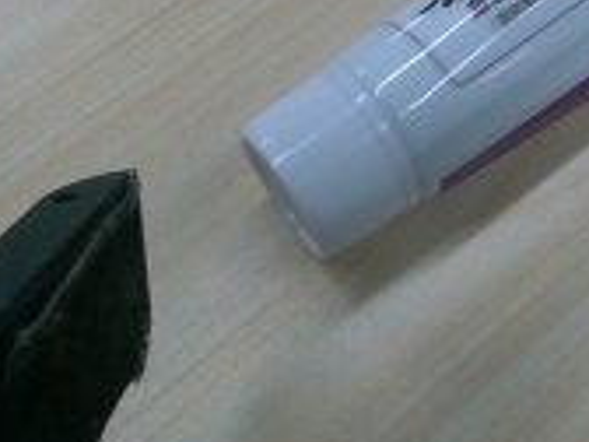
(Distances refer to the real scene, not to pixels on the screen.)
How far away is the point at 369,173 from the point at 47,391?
6.5cm

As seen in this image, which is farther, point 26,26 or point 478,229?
point 26,26

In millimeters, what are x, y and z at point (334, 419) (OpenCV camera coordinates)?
(7, 33, 129)

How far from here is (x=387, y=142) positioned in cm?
12.2

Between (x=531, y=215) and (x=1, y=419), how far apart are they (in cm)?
9.9

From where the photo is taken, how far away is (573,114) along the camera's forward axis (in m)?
0.144

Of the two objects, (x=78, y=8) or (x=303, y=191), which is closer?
(x=303, y=191)

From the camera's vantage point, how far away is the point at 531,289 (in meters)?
0.132

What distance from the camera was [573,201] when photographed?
13.7 centimetres

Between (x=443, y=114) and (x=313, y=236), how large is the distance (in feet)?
0.098

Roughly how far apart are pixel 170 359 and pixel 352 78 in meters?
0.058

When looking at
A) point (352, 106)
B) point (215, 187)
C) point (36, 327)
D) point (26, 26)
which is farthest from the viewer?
point (26, 26)

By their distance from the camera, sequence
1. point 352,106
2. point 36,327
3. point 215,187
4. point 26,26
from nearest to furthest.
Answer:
point 36,327 < point 352,106 < point 215,187 < point 26,26

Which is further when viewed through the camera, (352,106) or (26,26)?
(26,26)

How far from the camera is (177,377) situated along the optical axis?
0.136 m

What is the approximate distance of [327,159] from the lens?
0.123 m

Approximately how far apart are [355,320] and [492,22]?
0.056 meters

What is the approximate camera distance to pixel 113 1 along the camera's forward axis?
172 mm

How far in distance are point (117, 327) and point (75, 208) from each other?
0.57 inches

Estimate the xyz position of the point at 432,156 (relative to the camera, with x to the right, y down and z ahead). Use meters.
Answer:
(0.023, -0.011, 0.124)

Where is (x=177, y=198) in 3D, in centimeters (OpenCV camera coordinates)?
(-2.2, -0.5, 15.0)

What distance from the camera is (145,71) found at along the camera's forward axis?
0.163 meters

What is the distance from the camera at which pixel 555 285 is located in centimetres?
13.2
